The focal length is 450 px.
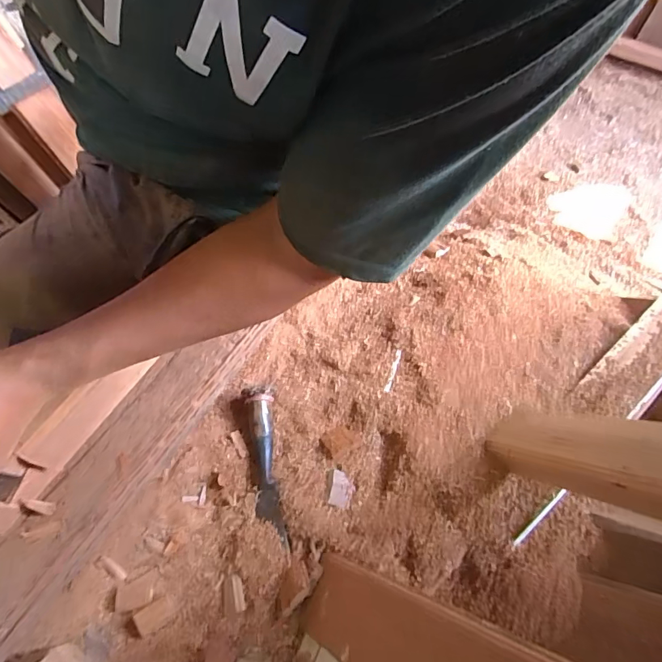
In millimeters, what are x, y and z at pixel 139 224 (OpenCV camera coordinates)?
(-169, -94, 398)

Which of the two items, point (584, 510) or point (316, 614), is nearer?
point (316, 614)

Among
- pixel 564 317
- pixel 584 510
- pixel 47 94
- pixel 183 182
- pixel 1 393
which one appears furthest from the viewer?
pixel 47 94

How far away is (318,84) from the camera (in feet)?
0.628

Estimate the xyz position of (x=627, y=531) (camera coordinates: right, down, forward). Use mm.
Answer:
(389, 263, 592)

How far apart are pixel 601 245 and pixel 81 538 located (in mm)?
1620

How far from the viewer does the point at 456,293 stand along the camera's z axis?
2.753 ft

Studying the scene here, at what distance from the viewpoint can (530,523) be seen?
2.075 feet

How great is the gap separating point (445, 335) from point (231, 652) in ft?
1.808

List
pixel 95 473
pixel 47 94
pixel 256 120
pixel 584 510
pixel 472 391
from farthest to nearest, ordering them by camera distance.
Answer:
pixel 47 94, pixel 472 391, pixel 584 510, pixel 95 473, pixel 256 120

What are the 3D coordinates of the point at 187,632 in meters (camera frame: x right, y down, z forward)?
(-0.179, 0.376, 0.564)

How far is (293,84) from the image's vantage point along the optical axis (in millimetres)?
196

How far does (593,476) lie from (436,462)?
20.5 cm

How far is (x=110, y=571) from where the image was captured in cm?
58.5

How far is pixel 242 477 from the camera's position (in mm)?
663

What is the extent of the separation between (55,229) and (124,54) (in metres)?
0.255

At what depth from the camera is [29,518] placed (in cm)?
50.8

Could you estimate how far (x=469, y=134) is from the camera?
20.1 centimetres

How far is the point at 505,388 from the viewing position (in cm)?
76.2

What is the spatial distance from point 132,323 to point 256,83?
0.205 m

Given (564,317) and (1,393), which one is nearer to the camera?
(1,393)

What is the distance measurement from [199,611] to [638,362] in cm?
82.7

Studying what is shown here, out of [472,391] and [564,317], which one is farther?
[564,317]
